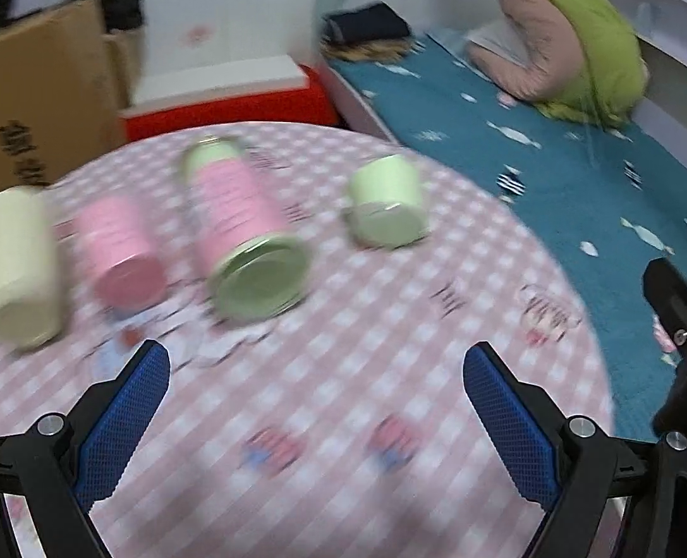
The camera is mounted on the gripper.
Operator: Is the spot at [488, 63] out past 200cm from the camera? True or false?
Robot: false
Operator: As seen in the photo, which lies farther from the camera: the spot at [306, 58] or the spot at [196, 313]?
Robot: the spot at [306, 58]
Operator: Say the depth of the spot at [370, 414]. Give it in cm.
Robot: about 21.6cm
Operator: Hey, which is nearer the camera, the spot at [81, 478] or the spot at [81, 393]?
Robot: the spot at [81, 478]
